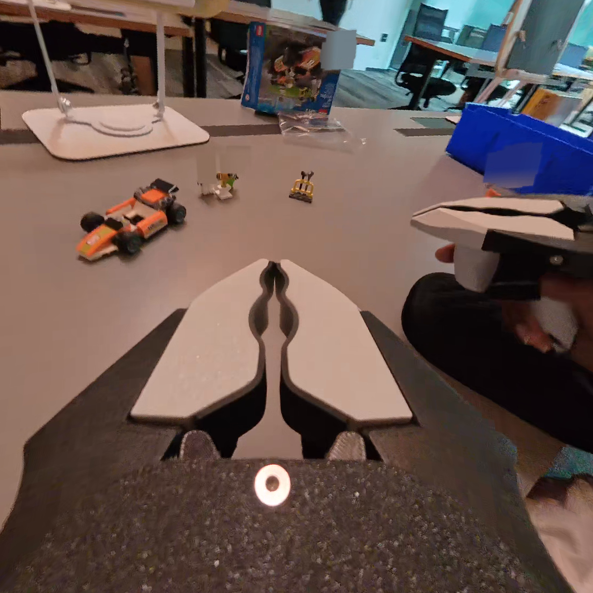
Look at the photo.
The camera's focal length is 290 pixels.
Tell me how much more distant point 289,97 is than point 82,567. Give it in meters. 0.539
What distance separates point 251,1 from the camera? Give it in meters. 2.114
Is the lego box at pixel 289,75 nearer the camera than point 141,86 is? Yep.
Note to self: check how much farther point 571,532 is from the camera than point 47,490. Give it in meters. 0.152
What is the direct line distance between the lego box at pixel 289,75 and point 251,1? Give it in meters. 2.428
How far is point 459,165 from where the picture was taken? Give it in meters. 0.654
